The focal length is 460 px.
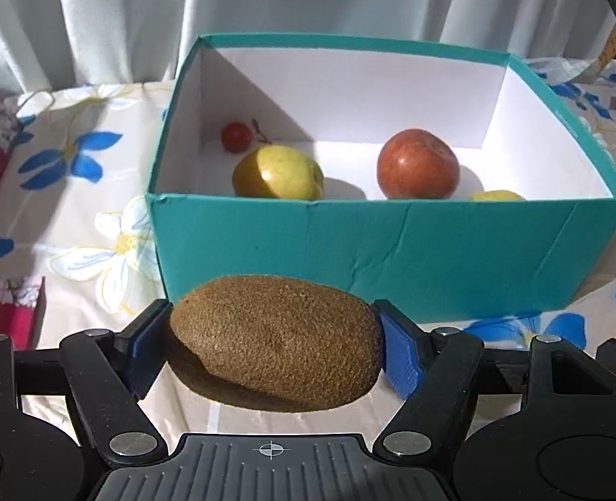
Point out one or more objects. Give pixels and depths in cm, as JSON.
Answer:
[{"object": "teal box", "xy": [393, 253], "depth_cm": 24.6}]

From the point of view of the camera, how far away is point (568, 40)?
2.000ft

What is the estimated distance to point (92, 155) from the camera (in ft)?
1.31

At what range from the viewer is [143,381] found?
0.11m

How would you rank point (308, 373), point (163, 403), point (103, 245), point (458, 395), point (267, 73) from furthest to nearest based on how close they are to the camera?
point (267, 73)
point (103, 245)
point (163, 403)
point (308, 373)
point (458, 395)

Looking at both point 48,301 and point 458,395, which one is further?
point 48,301

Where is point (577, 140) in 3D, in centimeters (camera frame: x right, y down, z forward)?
(20.3, -7.5, 29.9)

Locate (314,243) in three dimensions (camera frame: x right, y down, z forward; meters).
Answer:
(0.003, -0.004, 0.235)

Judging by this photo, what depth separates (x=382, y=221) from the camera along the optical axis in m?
0.23

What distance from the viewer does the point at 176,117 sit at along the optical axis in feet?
0.94

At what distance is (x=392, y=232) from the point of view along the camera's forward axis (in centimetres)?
23.4

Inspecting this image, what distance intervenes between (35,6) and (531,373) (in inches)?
22.05

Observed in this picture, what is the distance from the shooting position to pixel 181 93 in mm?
299

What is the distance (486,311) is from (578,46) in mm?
590

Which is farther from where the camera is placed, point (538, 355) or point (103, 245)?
point (103, 245)

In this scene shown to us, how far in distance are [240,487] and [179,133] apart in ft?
0.91

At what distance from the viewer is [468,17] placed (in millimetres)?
545
